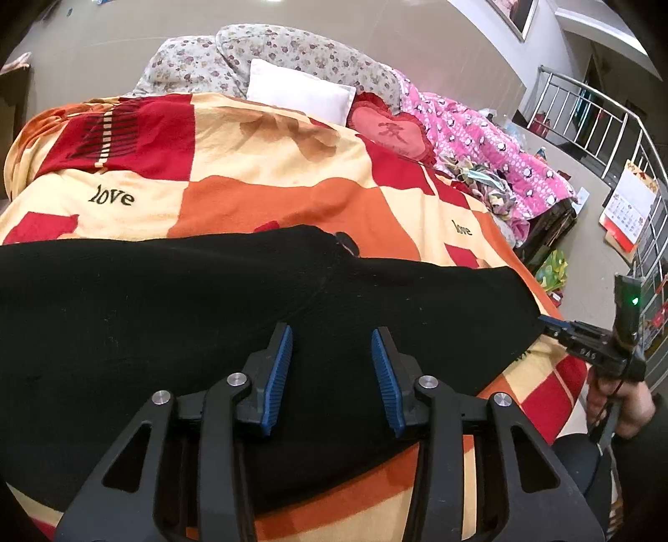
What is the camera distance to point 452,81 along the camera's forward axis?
1.260m

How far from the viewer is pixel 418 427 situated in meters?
0.062

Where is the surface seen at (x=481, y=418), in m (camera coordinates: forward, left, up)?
(0.062, -0.048, -0.046)

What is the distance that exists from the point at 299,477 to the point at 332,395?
0.135 feet

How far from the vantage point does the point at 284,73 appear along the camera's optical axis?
683 mm

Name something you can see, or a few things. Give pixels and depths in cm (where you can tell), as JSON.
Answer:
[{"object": "black pants", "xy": [209, 317], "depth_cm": 11.4}, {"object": "metal railing", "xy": [601, 108]}]

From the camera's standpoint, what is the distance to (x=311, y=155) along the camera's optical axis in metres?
0.311

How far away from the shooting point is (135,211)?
0.529 feet

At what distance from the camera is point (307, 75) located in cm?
72.9

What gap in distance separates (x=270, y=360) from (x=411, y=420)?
0.174 feet

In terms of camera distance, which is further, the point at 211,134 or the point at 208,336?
the point at 211,134

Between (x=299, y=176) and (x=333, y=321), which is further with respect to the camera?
(x=299, y=176)

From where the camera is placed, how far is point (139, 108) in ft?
0.695

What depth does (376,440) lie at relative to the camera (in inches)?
3.81

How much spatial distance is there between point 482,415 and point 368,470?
0.202 ft

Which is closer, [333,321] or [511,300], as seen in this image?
[333,321]

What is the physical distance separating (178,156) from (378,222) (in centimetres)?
24.8

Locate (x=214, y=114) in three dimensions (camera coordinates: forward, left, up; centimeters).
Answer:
(25.6, 14.7, 20.0)
